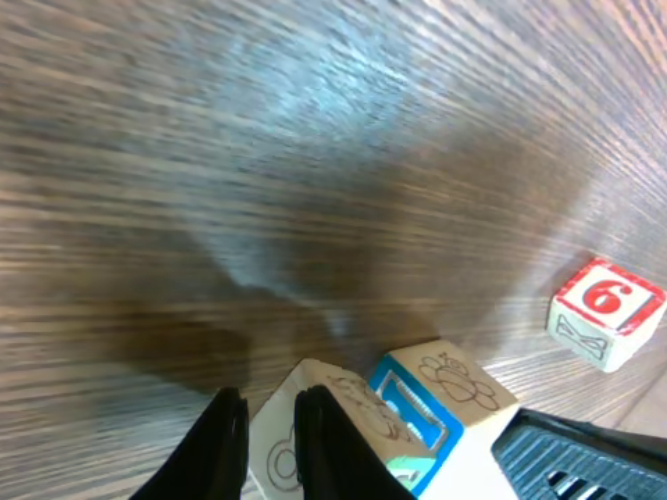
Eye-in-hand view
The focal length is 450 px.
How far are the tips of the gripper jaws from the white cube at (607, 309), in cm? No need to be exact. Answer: 16cm
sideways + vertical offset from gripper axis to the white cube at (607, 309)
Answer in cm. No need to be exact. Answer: right: 13cm / down: 3cm
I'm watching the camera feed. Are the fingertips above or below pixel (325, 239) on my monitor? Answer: below
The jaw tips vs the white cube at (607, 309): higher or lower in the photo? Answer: lower
